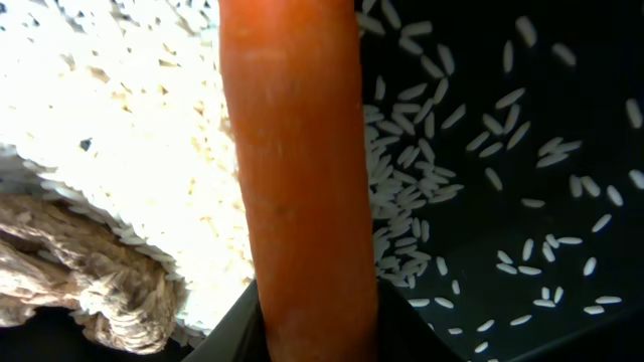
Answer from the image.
the spot at <35, 342> or the spot at <206, 37> in front ... the spot at <206, 37>
farther from camera (the spot at <628, 321> vs the spot at <58, 259>) ... the spot at <628, 321>
the spot at <605, 250> distance from lens ... 89mm
true distance the spot at <35, 342> to the spot at <58, 259> ... 44mm
est. distance the spot at <605, 250> to the spot at <628, 321> ... 33mm
the spot at <554, 175> / the spot at <206, 37> distance ... 86mm
depth of the spot at <22, 141> ... 81mm
